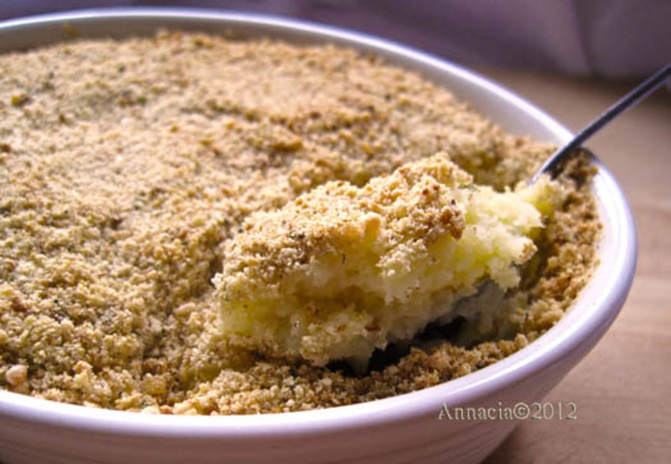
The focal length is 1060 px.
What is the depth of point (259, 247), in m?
0.271
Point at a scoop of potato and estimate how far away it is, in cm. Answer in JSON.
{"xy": [373, 261], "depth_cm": 26.7}
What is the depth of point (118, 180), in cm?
31.1
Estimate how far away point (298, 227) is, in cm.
27.1
